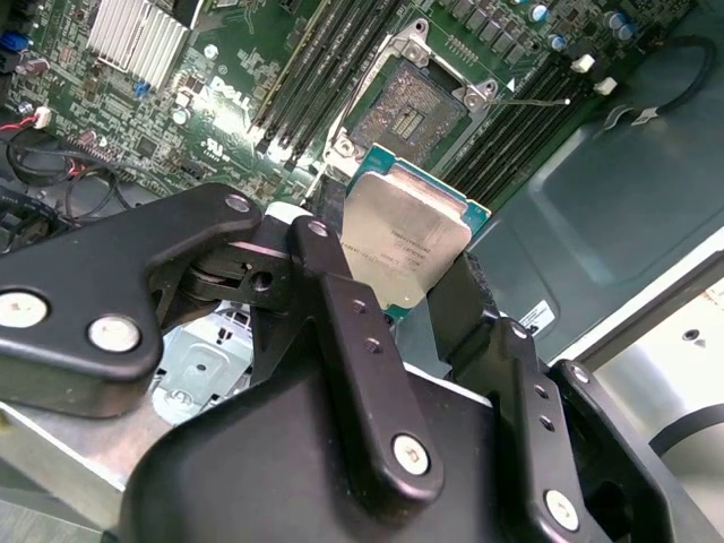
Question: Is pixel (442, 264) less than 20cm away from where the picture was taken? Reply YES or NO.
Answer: YES.

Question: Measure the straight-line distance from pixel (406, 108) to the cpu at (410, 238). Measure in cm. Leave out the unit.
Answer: 16.4

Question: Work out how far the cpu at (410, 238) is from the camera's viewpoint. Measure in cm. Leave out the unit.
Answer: 14.5

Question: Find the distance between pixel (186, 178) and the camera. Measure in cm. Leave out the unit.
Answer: 30.9

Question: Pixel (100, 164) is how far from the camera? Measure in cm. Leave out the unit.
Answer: 29.8

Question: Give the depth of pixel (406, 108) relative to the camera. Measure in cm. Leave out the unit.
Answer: 28.1

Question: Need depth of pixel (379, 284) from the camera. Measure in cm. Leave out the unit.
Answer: 15.4

